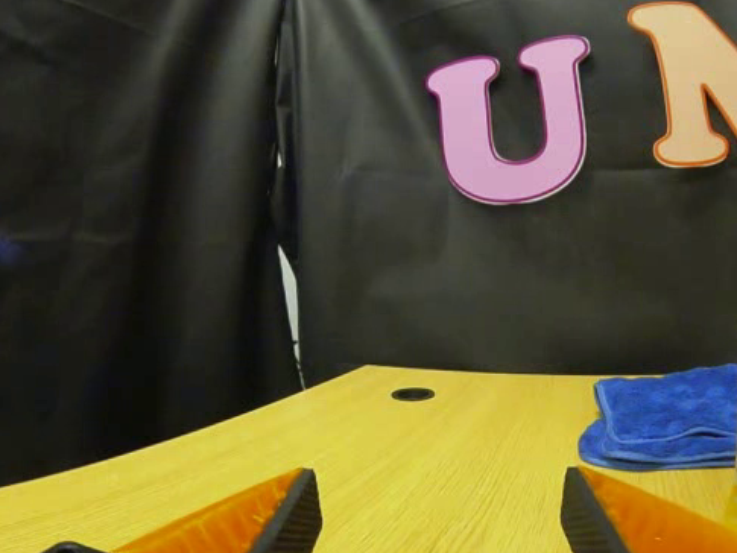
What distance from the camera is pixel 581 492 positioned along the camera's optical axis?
12.2cm

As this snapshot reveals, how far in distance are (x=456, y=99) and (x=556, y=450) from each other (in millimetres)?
740

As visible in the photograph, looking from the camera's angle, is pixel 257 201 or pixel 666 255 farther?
pixel 257 201

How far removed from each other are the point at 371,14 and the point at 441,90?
305 millimetres

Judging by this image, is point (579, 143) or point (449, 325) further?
point (449, 325)

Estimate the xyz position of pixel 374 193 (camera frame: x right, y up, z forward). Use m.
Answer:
(0.009, 0.178, 0.912)

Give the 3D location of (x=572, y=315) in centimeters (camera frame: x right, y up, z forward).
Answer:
(33.7, -7.6, 75.8)

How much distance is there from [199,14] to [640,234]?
37.95 inches

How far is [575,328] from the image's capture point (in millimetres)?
755

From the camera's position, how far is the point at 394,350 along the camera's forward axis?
88.3 centimetres

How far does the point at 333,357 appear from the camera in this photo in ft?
2.989

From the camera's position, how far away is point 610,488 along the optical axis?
0.119 meters

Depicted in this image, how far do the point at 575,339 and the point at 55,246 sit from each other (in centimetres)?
84.8

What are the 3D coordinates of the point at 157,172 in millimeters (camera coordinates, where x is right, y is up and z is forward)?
(-369, 195, 767)

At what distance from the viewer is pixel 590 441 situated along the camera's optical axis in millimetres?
364

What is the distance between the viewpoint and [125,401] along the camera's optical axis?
69.2 centimetres

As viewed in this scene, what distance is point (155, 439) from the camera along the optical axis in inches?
28.26

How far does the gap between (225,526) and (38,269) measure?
0.681m

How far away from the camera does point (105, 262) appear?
0.692 metres

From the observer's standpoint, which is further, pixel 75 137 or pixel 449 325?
pixel 449 325

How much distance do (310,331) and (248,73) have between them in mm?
611
